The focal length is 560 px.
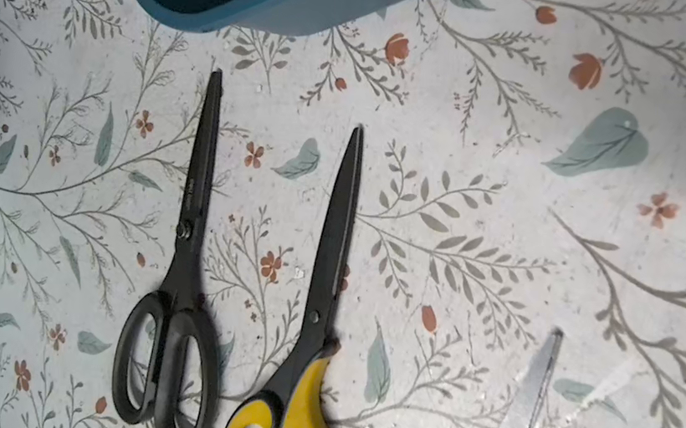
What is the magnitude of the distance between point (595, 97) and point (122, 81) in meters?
0.260

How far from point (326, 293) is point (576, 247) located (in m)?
0.106

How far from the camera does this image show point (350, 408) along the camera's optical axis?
245mm

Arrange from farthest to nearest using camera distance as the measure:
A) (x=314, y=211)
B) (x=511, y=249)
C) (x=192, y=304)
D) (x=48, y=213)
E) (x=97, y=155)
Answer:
(x=48, y=213) → (x=97, y=155) → (x=192, y=304) → (x=314, y=211) → (x=511, y=249)

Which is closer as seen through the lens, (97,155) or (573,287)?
(573,287)

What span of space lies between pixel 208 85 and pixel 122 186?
86 mm

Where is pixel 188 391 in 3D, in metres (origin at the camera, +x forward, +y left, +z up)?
(0.305, 0.075, -0.082)

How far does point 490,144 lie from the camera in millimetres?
203

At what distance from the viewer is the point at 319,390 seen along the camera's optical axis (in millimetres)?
252

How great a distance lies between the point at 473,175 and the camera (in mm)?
208

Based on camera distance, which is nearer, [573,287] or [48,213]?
[573,287]

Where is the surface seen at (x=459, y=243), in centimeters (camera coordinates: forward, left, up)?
(21.2, -4.6, -1.0)

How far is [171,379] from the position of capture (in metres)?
0.299

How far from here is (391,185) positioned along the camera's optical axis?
9.03 inches

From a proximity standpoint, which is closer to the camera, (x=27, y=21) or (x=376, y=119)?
(x=376, y=119)

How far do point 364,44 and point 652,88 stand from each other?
0.116 metres

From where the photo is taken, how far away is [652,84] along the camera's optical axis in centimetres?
16.9

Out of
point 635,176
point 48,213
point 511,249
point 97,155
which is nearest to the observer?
point 635,176

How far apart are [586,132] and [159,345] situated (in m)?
0.227

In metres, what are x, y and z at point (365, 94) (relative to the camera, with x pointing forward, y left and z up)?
(0.235, -0.011, 0.048)

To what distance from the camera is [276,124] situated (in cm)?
26.6

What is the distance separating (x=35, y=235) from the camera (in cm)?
38.6

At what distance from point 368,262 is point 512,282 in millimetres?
63
